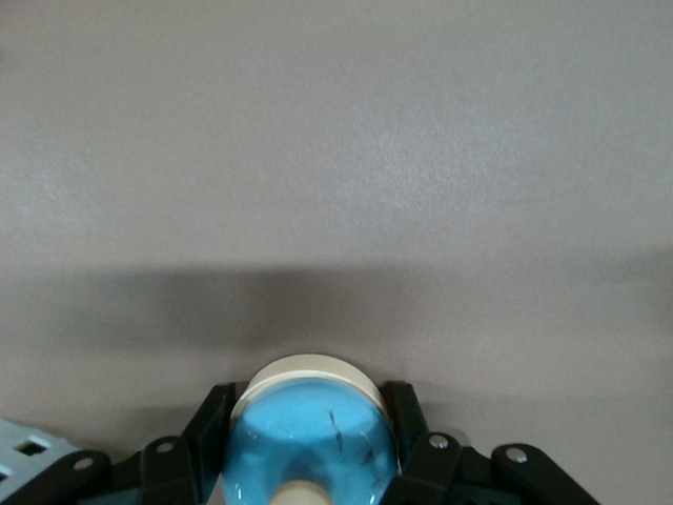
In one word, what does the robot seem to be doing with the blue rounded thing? Gripping
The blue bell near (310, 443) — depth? 0.121 m
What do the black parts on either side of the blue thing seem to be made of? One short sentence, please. They look like black plastic held together with metal fasteners.
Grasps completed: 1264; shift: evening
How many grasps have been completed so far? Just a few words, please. 1264 grasps
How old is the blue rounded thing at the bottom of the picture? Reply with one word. Unknown
